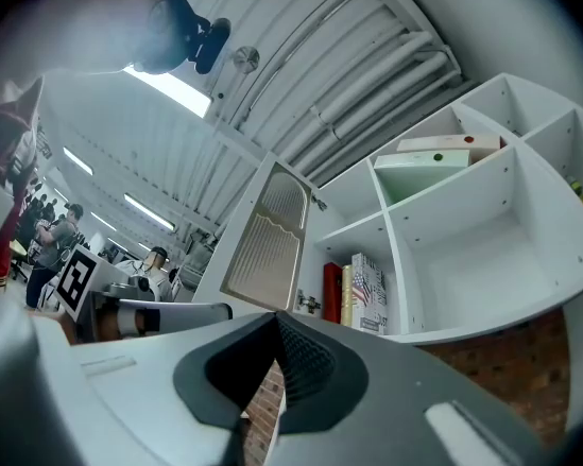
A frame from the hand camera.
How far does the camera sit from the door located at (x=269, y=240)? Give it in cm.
47.0 cm.
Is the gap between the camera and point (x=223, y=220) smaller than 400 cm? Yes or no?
Yes.
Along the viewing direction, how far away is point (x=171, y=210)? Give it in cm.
257.3 cm.
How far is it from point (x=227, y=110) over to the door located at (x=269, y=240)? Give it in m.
1.651 m.
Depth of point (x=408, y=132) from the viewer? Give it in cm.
47.8 cm.
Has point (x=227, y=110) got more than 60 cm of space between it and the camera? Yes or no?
Yes.
